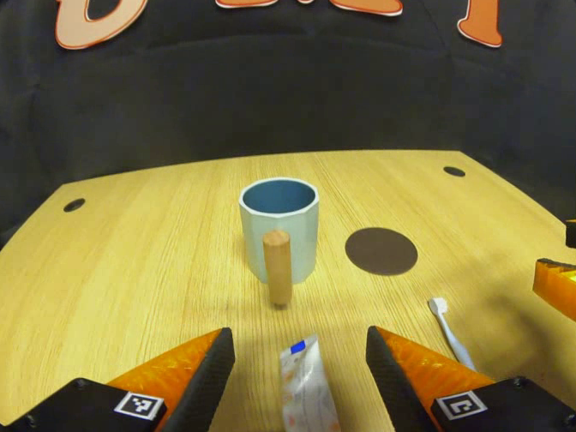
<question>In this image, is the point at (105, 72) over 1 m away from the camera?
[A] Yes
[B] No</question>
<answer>[B] No</answer>
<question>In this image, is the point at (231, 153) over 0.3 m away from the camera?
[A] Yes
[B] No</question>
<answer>[A] Yes</answer>
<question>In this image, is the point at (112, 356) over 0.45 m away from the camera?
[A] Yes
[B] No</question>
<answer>[B] No</answer>
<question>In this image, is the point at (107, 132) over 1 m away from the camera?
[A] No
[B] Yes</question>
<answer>[A] No</answer>
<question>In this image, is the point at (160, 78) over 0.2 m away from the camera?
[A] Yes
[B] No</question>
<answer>[A] Yes</answer>
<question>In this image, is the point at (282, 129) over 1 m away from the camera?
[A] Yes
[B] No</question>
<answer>[B] No</answer>
